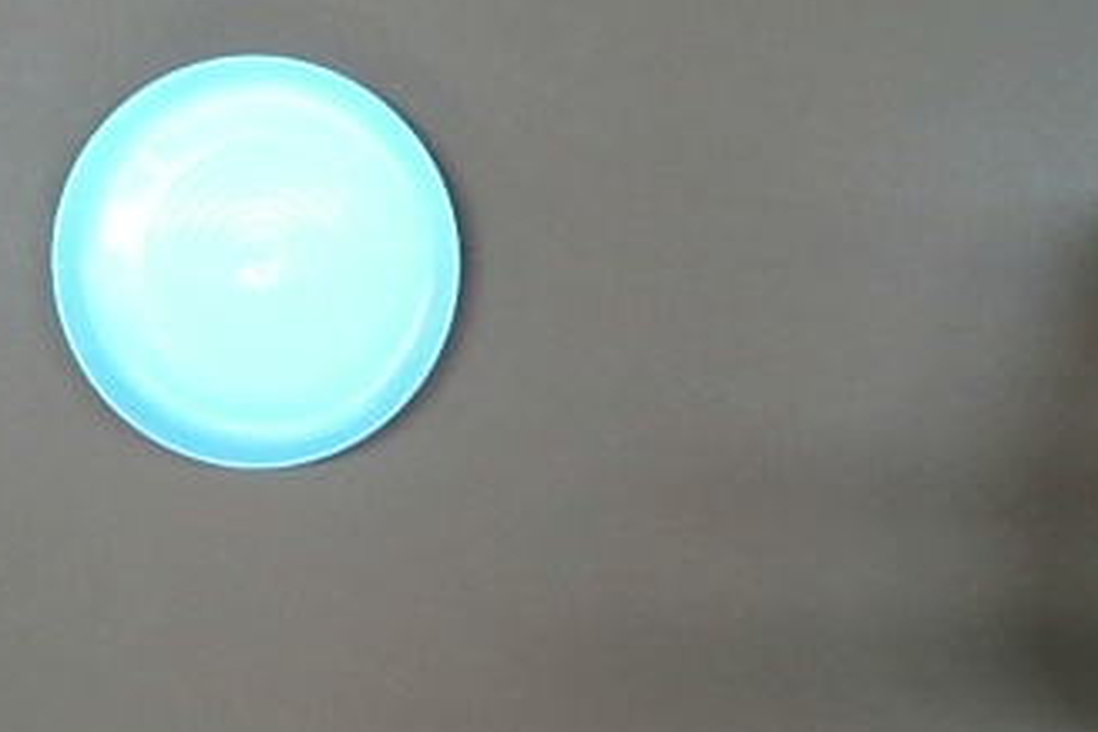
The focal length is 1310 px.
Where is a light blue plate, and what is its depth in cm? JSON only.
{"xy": [256, 246], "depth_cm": 60.0}
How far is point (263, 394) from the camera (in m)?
0.607
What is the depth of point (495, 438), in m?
0.611
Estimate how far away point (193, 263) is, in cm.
60.2
